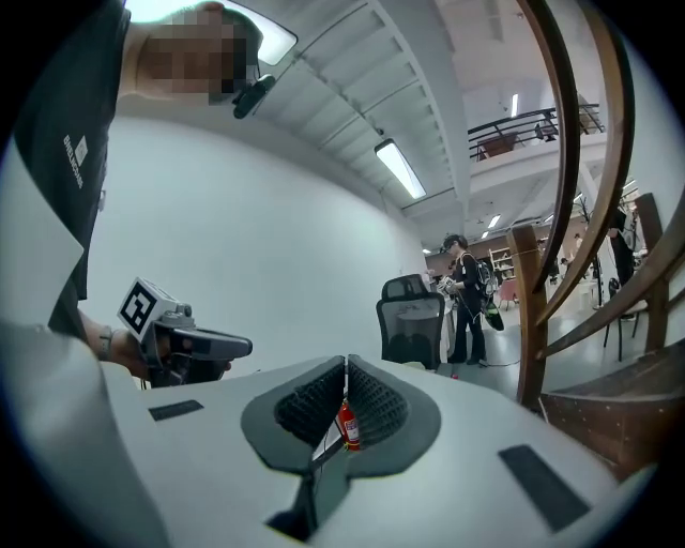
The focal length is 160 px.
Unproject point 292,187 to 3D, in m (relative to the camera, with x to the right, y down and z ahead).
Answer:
(-0.421, -0.674, 1.104)

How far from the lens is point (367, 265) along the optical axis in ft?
5.588

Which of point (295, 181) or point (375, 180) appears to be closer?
point (295, 181)

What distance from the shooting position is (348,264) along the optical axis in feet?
4.754

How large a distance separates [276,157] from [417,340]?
172.1cm

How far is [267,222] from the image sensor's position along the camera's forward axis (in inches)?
35.56

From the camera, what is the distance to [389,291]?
49.27 inches

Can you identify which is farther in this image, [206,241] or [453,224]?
[453,224]

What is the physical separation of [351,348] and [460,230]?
5.331 m

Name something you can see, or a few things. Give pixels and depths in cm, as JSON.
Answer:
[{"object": "person", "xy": [468, 299], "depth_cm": 157.0}]

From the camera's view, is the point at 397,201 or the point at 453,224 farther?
the point at 453,224

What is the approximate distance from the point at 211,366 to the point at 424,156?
262.7 centimetres

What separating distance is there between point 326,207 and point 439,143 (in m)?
1.677

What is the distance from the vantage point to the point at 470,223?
4078mm

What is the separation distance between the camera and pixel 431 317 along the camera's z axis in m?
1.011

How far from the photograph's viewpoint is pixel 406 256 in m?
2.833

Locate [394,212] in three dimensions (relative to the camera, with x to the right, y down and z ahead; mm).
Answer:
(867, -1195, 2842)

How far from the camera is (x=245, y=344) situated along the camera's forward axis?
0.187 meters
